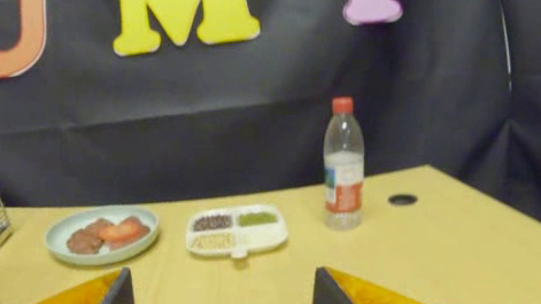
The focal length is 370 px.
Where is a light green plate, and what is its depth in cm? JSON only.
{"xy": [102, 234], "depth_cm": 57.5}
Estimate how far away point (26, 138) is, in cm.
83.5
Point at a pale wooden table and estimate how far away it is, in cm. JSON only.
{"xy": [474, 266], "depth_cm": 35.7}
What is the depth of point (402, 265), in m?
0.413
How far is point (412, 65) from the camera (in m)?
0.887
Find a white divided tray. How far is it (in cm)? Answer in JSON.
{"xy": [237, 228], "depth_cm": 58.5}
